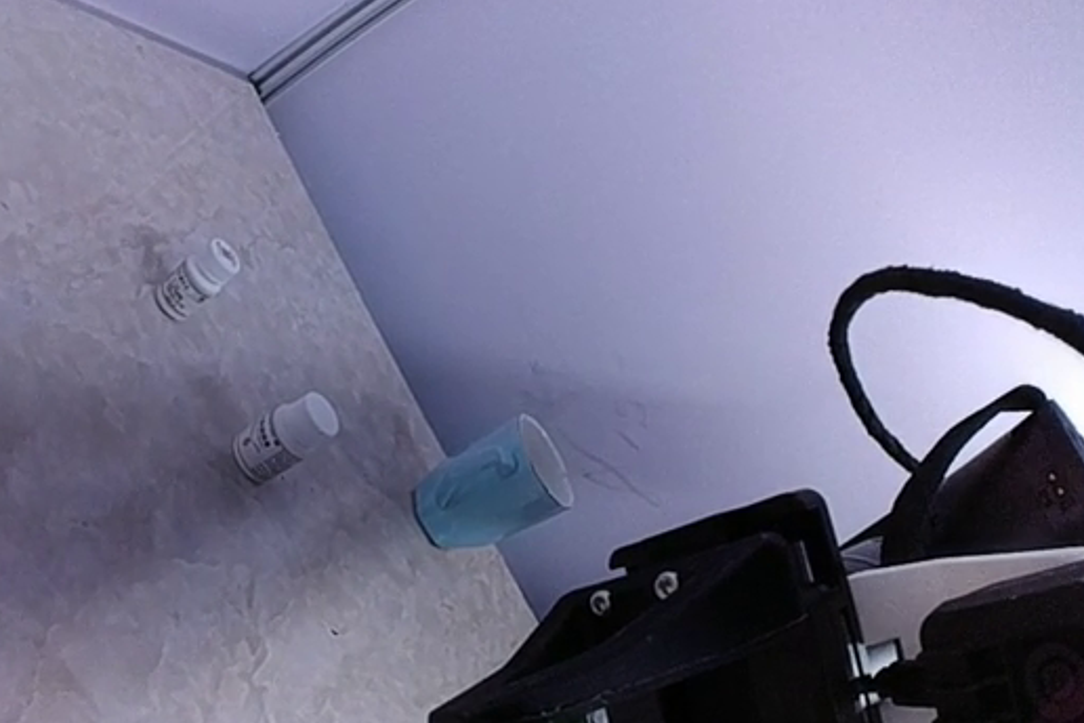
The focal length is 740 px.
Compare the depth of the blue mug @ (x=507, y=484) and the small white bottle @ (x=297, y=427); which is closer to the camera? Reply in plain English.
Comparing the blue mug @ (x=507, y=484) and the small white bottle @ (x=297, y=427), the smaller distance from the camera belongs to the small white bottle.
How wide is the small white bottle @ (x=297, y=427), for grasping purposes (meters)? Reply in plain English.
The true width of the small white bottle @ (x=297, y=427) is 0.033 meters.
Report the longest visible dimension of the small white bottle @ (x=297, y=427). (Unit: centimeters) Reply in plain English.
At its longest, the small white bottle @ (x=297, y=427) measures roughly 6.7 centimeters.
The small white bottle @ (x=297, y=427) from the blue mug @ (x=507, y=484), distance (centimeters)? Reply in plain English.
The 3D distance between the small white bottle @ (x=297, y=427) and the blue mug @ (x=507, y=484) comes to 19.6 centimeters.
